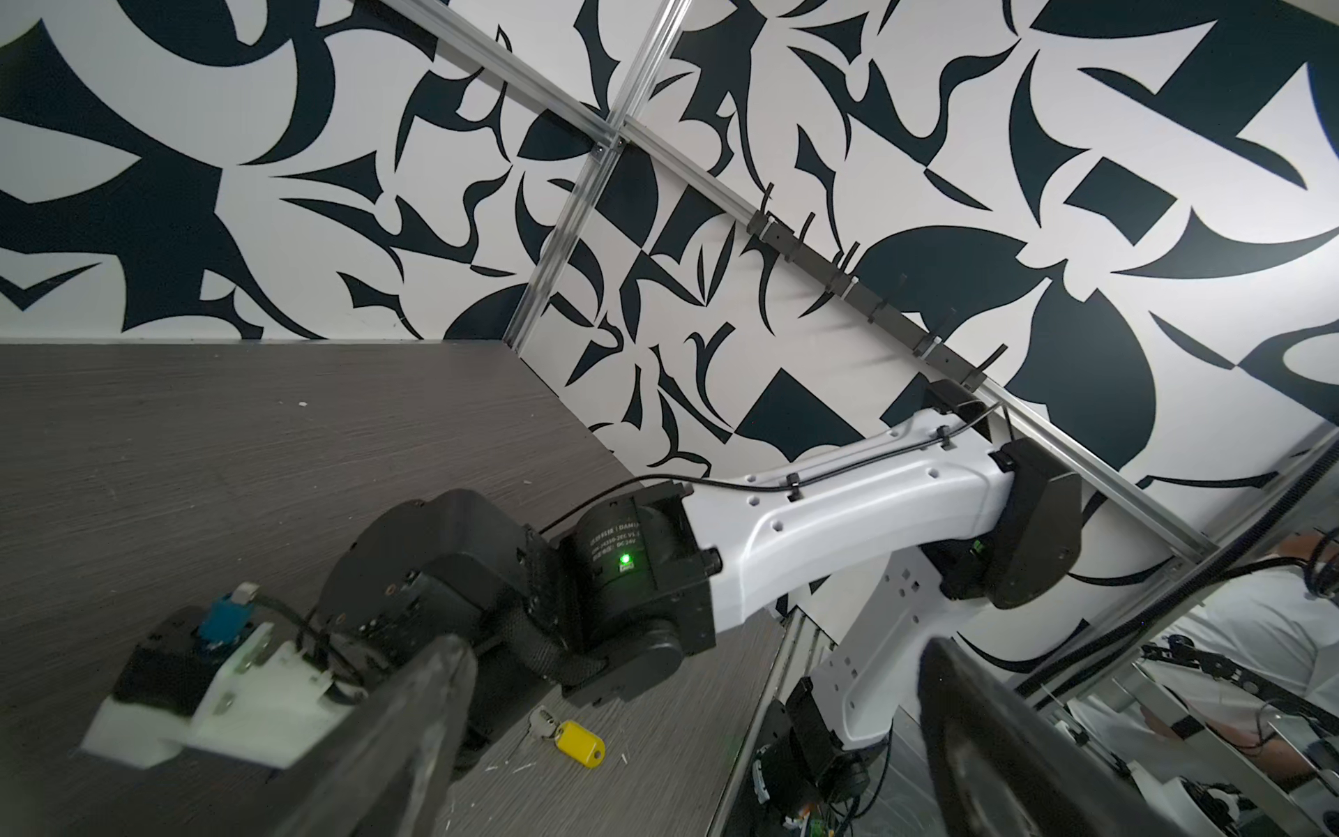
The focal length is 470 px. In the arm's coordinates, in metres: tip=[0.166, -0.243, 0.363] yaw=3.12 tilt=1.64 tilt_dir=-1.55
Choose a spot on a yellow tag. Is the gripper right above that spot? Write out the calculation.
Yellow tag: pixel (579, 742)
Going straight down, the gripper lands: below the image
Error right in the image ≈ 0.103 m
Error up in the image ≈ 0.216 m
Image right, in the arm's axes = (cos(yaw), sin(yaw)) = (cos(3.12), sin(3.12)) = (-1.000, 0.022)
Image up, in the arm's axes = (-sin(yaw), cos(yaw)) = (-0.022, -1.000)
Move = error right × image right + error up × image up = 0.103 × (-1.000, 0.022) + 0.216 × (-0.022, -1.000) = (-0.108, -0.214) m
New position = tip + move = (0.166, -0.243) + (-0.108, -0.214) = (0.058, -0.457) m
Length of the move = √((-0.108)² + (-0.214)²) = 0.240 m
Lined up (within 0.02 m)? 0.240 ≥ 0.02, so no
